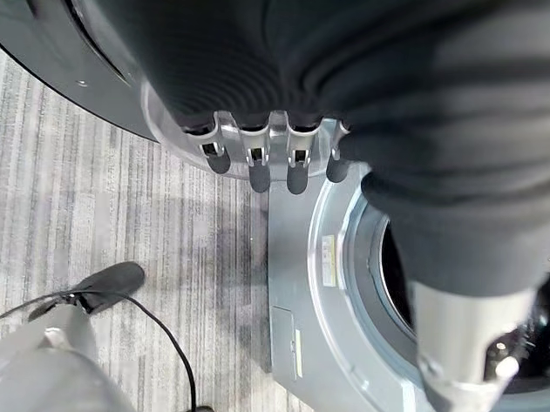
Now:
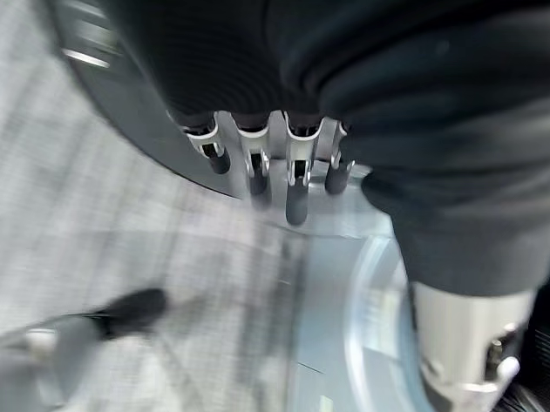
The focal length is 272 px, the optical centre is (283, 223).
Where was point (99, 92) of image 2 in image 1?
moved
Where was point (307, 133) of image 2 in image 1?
on the gripper
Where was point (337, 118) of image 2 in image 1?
on the gripper
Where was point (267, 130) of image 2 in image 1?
on the gripper
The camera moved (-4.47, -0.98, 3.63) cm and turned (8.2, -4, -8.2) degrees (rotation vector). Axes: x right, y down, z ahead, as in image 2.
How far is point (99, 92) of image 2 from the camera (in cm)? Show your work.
Match in image 1: it moved, so can't triangulate
Depth by eye ≈ 17.6 cm
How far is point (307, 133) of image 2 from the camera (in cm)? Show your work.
Match in image 1: it moves with the camera, so can't triangulate
Depth by eye ≈ 13.0 cm
